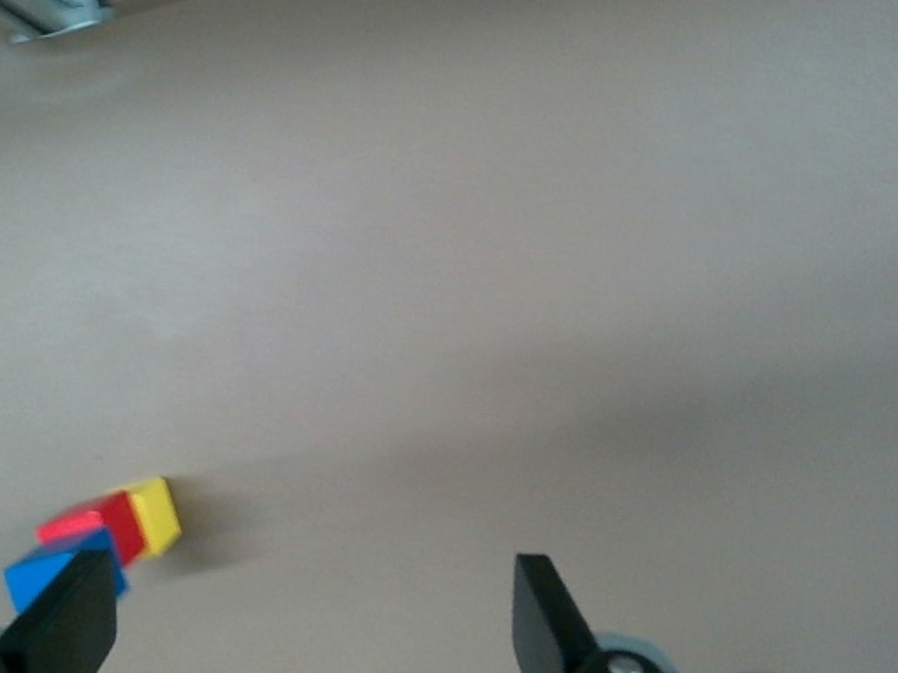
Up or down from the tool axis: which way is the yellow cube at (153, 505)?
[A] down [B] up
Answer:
A
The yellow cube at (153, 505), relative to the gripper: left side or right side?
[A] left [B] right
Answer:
A
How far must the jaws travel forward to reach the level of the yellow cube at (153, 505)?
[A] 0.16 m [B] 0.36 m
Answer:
B
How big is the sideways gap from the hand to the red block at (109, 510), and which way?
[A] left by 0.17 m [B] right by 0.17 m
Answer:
A
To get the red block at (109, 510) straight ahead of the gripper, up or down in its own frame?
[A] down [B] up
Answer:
A
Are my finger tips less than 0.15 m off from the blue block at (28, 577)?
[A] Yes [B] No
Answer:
B
